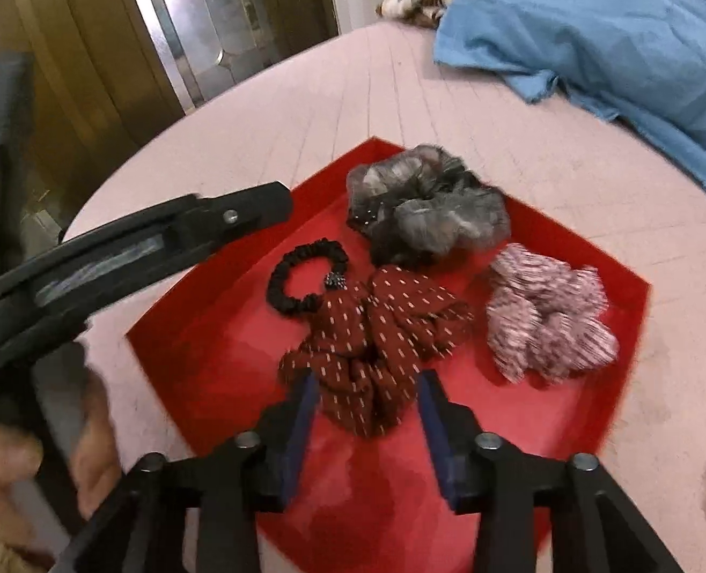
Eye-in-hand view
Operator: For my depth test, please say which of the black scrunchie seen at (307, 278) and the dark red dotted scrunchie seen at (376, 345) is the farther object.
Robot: The black scrunchie, it's more distant.
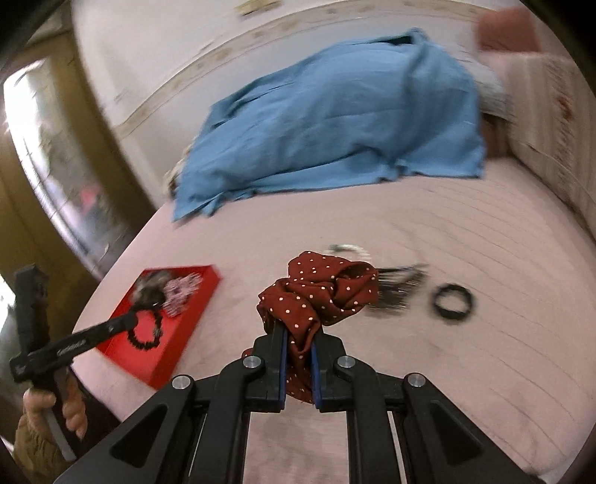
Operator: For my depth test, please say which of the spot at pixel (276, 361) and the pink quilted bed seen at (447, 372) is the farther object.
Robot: The pink quilted bed seen at (447, 372), it's more distant.
